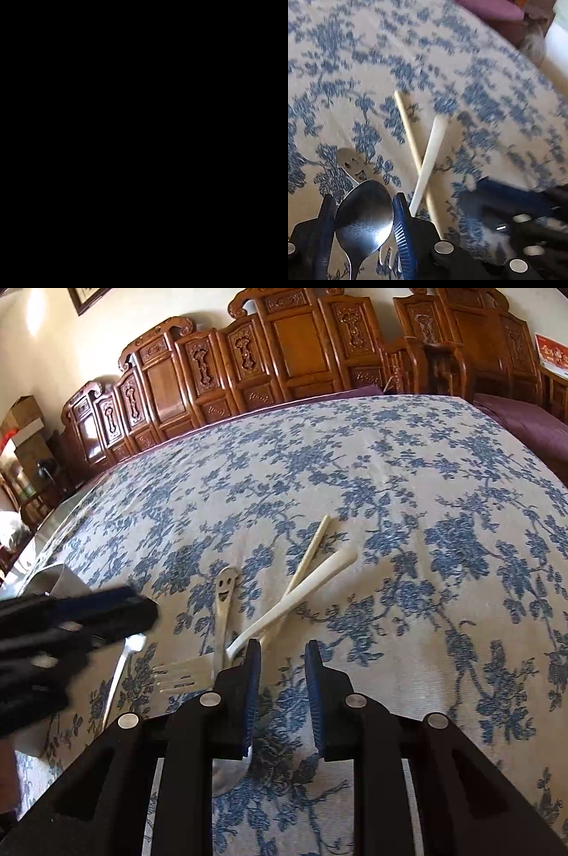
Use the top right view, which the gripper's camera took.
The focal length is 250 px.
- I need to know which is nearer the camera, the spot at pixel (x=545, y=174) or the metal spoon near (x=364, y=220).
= metal spoon near (x=364, y=220)
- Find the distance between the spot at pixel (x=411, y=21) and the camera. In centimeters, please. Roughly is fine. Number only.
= 38
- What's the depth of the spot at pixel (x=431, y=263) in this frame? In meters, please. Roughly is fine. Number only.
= 0.08
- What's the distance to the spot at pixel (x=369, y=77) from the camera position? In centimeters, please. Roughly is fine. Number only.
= 26
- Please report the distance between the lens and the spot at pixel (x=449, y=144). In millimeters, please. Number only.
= 235
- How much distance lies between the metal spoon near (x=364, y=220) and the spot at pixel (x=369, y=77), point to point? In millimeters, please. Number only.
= 179
